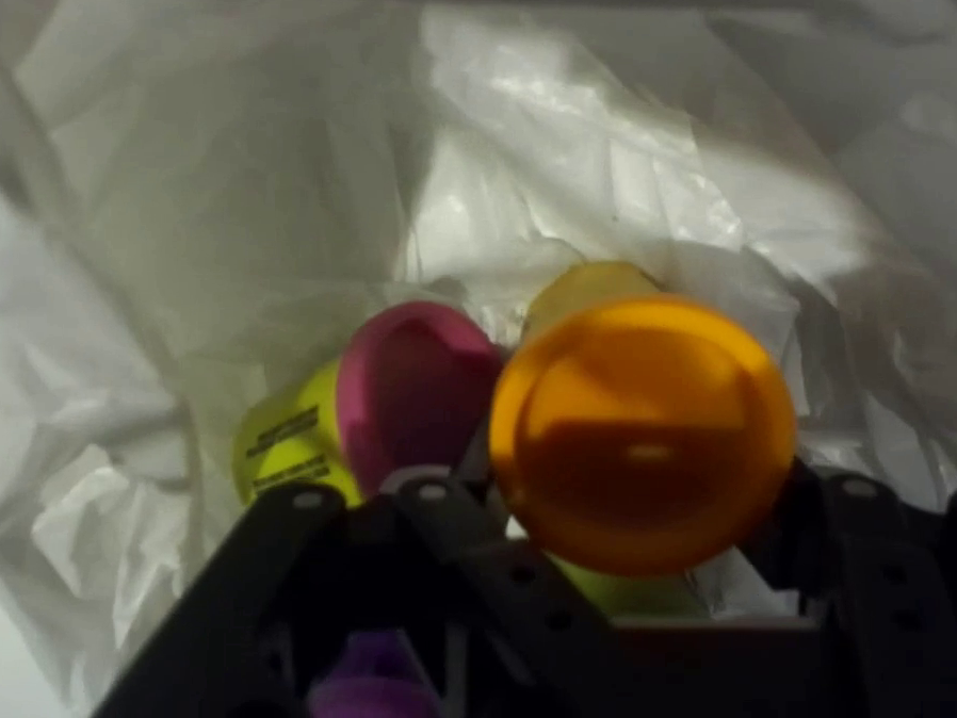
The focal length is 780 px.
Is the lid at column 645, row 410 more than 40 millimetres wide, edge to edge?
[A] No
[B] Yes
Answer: [B]
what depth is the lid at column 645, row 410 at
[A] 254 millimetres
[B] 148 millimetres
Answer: [B]
